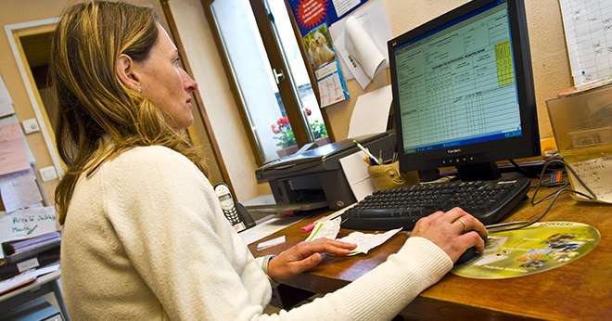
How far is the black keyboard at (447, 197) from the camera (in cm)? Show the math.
Opposite edges: (347, 210), (525, 199)
Physical size ≈ 36.2 cm
Size in the image = √((525 - 347)² + (210 - 199)²) = 178 px
Focal length ≈ 420 px
Depth = focal length × physical size / size in the image = 420 × 36.2 / 178 = 85.4 cm
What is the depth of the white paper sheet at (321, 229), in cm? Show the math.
Opposite edges: (305, 240), (341, 217)
Physical size ≈ 10.6 cm
Size in the image = √((341 - 305)² + (240 - 217)²) = 43 px
Depth = focal length × physical size / size in the image = 420 × 10.6 / 43 = 103.5 cm
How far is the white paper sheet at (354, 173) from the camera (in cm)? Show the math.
Opposite edges: (351, 154), (366, 196)
Physical size ≈ 13.5 cm
Size in the image = √((366 - 351)² + (196 - 154)²) = 45 px
Depth = focal length × physical size / size in the image = 420 × 13.5 / 45 = 126.0 cm
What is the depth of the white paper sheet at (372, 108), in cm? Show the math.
Opposite edges: (390, 85), (347, 137)
Physical size ≈ 24.9 cm
Size in the image = √((390 - 347)² + (137 - 85)²) = 67 px
Depth = focal length × physical size / size in the image = 420 × 24.9 / 67 = 156.1 cm
